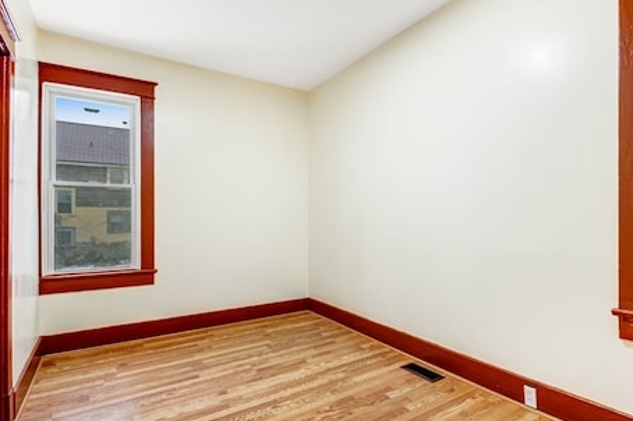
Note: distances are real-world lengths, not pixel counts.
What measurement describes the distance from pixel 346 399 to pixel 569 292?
1460 millimetres

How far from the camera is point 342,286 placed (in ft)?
12.7

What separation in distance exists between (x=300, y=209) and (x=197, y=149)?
131 cm

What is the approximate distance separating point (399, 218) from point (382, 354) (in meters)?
1.14

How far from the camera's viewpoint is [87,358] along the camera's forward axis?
3.14 m

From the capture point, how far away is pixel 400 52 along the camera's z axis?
308 centimetres

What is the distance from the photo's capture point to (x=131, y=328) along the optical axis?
353 cm

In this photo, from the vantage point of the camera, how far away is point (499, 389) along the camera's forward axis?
2.16m

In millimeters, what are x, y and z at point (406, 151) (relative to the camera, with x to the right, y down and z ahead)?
(760, -486, 3009)

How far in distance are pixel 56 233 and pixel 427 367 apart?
328 centimetres

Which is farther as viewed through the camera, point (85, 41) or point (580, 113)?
point (85, 41)

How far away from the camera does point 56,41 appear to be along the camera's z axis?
3.39m

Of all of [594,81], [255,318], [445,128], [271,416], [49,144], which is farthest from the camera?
[255,318]

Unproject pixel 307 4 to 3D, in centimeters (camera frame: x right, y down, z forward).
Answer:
(-4, -147, 273)

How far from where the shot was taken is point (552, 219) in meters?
1.93

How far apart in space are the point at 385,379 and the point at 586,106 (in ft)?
6.83

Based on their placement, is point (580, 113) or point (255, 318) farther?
point (255, 318)

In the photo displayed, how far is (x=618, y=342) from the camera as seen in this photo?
1.64 meters

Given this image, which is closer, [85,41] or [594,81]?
[594,81]

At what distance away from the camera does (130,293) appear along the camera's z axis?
3.57m

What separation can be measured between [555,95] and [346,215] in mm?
2256

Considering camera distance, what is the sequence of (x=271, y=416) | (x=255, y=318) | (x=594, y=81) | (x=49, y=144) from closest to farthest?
(x=594, y=81), (x=271, y=416), (x=49, y=144), (x=255, y=318)

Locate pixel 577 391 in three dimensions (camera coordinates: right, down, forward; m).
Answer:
(1.40, 0.96, 1.79)
